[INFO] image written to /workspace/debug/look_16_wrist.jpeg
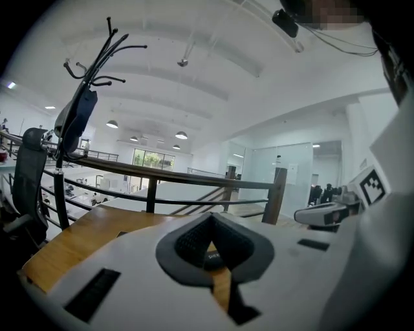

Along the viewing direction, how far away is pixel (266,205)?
4.2 ft
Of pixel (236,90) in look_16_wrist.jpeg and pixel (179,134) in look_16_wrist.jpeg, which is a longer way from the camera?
pixel (179,134) in look_16_wrist.jpeg
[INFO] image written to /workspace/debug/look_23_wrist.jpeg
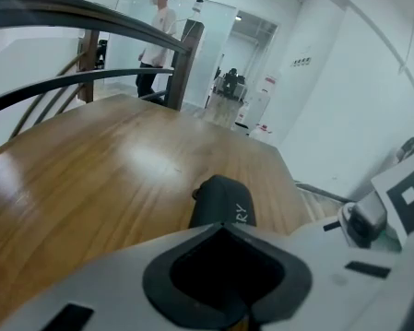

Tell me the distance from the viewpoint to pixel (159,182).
0.7 ft
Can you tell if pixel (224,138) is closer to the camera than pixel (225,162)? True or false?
false
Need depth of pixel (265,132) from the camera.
5.6 ft
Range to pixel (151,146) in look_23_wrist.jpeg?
0.8 ft
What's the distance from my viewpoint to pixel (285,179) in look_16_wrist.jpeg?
4.5 ft
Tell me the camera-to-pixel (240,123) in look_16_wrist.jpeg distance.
8.0 ft
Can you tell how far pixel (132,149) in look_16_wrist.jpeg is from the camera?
17.8 ft
